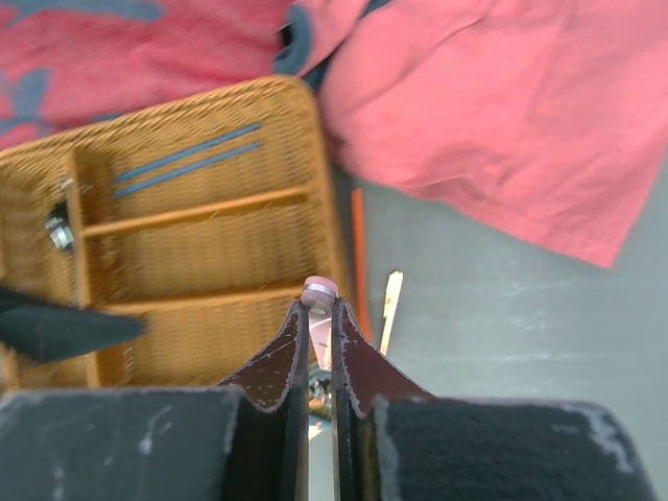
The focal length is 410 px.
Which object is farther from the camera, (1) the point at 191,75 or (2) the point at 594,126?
(1) the point at 191,75

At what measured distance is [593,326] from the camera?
35.3 cm

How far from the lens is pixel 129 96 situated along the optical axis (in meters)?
0.384

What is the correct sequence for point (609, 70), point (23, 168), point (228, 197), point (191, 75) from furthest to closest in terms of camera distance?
point (23, 168) → point (228, 197) → point (191, 75) → point (609, 70)

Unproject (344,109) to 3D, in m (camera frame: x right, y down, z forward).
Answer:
(0.010, -0.133, 0.374)

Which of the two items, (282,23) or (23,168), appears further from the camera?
(23,168)

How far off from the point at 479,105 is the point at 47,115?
401 millimetres

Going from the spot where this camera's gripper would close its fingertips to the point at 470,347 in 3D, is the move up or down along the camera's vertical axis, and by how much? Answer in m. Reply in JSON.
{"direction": "down", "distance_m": 0.067}

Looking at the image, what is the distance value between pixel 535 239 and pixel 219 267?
0.312 m

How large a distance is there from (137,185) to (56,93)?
116mm

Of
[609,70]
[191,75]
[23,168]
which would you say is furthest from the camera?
[23,168]

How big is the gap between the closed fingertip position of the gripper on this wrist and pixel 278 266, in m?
0.277

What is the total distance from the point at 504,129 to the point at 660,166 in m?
0.126

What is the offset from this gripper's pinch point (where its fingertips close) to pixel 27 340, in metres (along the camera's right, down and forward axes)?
(-0.173, 0.030, 0.084)

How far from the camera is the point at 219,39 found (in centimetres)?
36.9

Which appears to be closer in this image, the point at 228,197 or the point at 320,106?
the point at 320,106

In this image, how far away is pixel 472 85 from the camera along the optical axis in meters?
0.361

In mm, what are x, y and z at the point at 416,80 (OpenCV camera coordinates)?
(74, -154, 362)

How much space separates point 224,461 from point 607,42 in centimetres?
42.9

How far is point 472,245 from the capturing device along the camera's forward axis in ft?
1.242

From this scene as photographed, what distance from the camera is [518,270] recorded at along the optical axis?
0.369 m

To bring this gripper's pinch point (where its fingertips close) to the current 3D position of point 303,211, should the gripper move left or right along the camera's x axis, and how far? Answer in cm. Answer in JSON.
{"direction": "left", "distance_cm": 2.7}

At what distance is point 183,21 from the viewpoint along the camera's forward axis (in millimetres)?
348

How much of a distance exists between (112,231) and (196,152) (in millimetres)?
122

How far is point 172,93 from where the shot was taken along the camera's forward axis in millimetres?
385

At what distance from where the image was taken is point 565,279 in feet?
1.176

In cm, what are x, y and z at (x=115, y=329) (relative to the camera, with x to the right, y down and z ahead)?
(-13.2, 4.6, 24.5)
